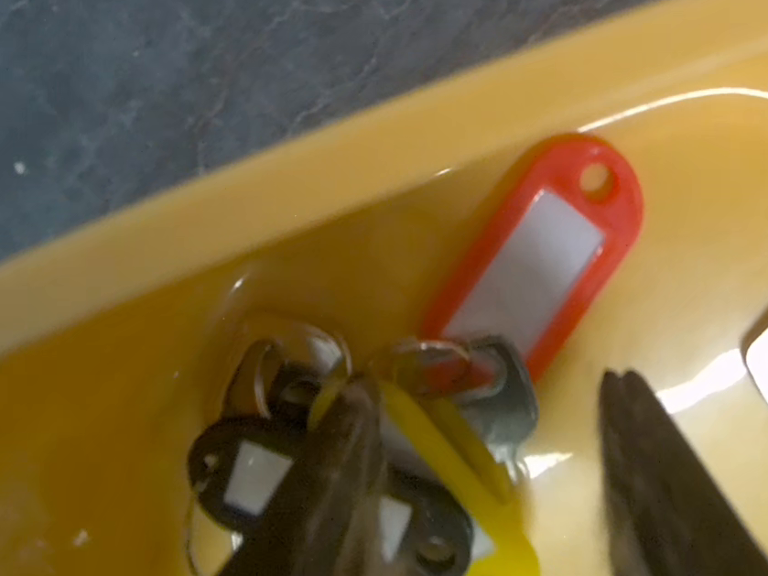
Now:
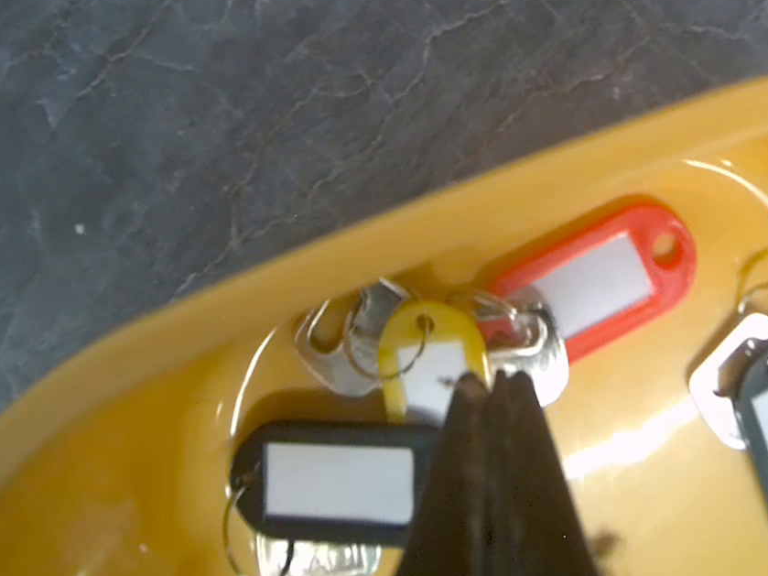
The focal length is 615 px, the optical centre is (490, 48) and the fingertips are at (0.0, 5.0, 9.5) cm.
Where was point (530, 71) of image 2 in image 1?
out of view
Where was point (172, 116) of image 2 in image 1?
[125, 35]
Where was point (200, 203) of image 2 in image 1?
[161, 138]
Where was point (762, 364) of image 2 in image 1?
out of view
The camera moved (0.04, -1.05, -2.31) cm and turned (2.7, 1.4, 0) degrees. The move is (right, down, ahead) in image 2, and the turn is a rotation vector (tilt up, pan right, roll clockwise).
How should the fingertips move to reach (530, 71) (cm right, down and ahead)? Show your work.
Same point in image 1: out of view, so can't triangulate
Depth by eye: about 13.2 cm
Right of the camera = (x - centre x) * depth / focal length = (530 - 490) * 13.2 / 615 = 0.9 cm
Down from the camera = (y - centre y) * depth / focal length = (71 - 48) * 13.2 / 615 = 0.5 cm
From the fingertips = (right, down, depth) - fingertips = (0.9, 0.5, 13.2) - (0.0, 5.0, 9.5) = (0.9, -4.5, 3.7) cm
Between the fingers? no
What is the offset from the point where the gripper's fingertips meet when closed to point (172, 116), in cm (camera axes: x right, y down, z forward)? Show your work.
Same point in image 1: (125, 35)
Lens distortion: small
With the camera's turn undone = (125, 35) rotated by (-2.7, -1.4, 0) degrees = (104, 64)
Shift in x = 104 - 172 = -68 px
Pixels from centre = 104 - 490 = -386 px
Depth = (focal length * move right - pixels from centre * move ahead) / shift = (615 * 0.04 - (-386) * (-2.31)) / (-68) = (24.6 - 891.66) / (-68) = -867.06 / (-68) = 12.8 cm
Right of the camera = (x - centre x) * depth / focal length = (172 - 490) * 12.8 / 615 = -6.6 cm
Down from the camera = (y - centre y) * depth / focal length = (116 - 48) * 12.8 / 615 = 1.4 cm
From the fingertips = (right, down, depth) - fingertips = (-6.6, 1.4, 12.8) - (0.0, 5.0, 9.5) = (-6.6, -3.6, 3.3) cm
Between the fingers? no
